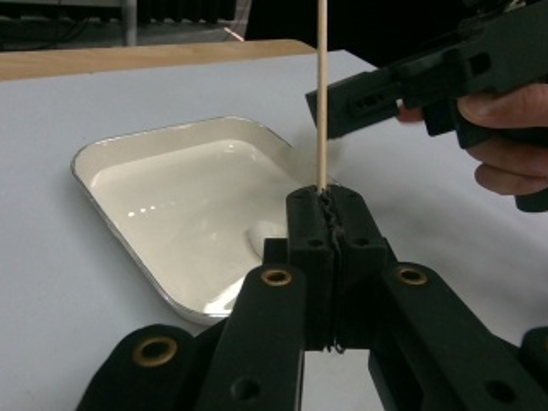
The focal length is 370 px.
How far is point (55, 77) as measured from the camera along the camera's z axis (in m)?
0.324

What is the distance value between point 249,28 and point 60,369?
1.397 m

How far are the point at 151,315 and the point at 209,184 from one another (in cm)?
10.8

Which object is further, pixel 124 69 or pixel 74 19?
pixel 74 19

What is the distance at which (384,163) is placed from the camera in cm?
35.2

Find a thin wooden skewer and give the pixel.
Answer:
[321, 84]

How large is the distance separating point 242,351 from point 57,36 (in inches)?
80.17

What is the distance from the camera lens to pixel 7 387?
0.146 m

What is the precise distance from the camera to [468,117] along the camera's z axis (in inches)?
7.18

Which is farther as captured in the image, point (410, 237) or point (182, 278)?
point (410, 237)

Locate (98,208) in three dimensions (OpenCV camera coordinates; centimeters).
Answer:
(-9.3, 0.1, 20.0)

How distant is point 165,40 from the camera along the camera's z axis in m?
1.904

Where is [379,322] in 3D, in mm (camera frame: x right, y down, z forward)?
(22, 24, 76)

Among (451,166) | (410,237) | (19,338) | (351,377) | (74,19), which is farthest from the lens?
(74,19)

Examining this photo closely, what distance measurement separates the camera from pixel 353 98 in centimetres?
17.4

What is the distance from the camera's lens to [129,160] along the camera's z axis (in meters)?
0.258

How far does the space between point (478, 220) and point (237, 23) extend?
231.5cm

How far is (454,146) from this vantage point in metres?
0.419
